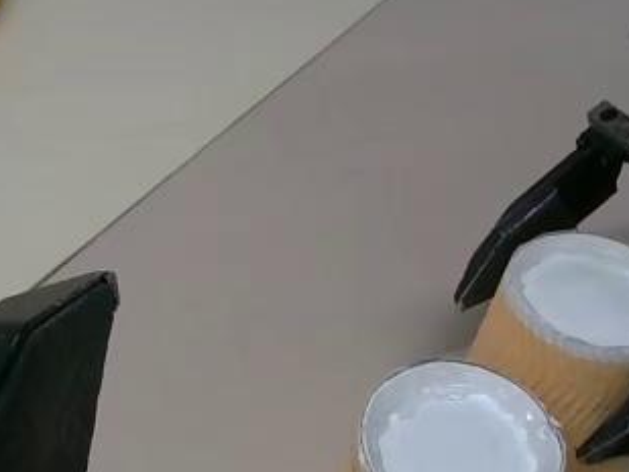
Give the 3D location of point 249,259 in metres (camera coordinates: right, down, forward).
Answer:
(-0.029, 0.011, 0.364)

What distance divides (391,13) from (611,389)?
385 millimetres

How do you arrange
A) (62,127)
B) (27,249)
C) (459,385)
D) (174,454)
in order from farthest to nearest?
(62,127) → (27,249) → (174,454) → (459,385)

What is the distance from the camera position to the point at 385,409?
0.207 m

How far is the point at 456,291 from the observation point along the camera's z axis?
32.5cm

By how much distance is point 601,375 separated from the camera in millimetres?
227

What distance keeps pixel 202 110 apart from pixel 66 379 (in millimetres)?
385

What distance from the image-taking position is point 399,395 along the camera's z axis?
0.210m

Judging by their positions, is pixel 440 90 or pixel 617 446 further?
pixel 440 90

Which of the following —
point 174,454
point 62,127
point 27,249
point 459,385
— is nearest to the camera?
point 459,385

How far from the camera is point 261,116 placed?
452 millimetres

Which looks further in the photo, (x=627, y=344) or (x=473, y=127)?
(x=473, y=127)

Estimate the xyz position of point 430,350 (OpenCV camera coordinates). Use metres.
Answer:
(0.047, 0.046, 0.323)

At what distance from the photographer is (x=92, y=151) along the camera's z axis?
1.388 feet

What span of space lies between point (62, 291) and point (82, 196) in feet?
1.043

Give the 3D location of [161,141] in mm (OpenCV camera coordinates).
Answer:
(-82, -51, 432)

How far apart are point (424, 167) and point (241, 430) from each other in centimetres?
18.6

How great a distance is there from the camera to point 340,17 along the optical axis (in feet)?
1.803

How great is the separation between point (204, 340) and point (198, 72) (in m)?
0.216

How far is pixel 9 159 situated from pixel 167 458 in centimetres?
20.6

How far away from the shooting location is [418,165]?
0.421 metres

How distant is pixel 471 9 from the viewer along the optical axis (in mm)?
566

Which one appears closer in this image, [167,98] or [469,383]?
[469,383]
